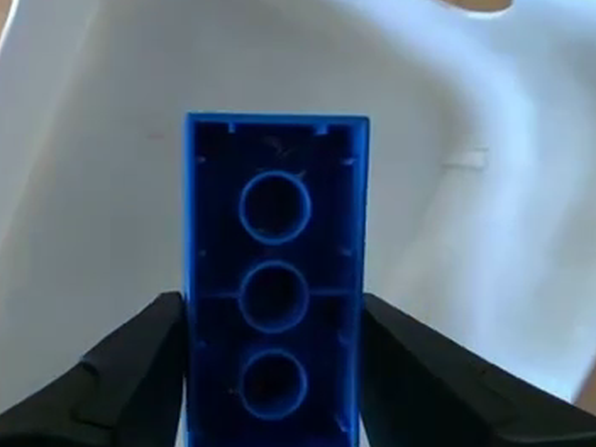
From the end effector fingertips to the blue block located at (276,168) it is 0.032 meters.
